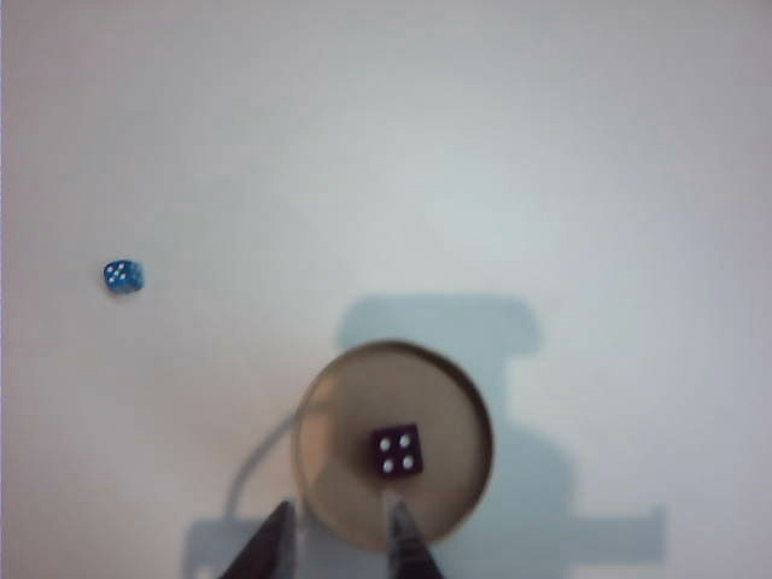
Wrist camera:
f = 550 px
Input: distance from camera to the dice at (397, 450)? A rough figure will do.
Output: roughly 6 inches
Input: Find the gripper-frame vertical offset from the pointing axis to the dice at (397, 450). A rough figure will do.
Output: down 1 inch
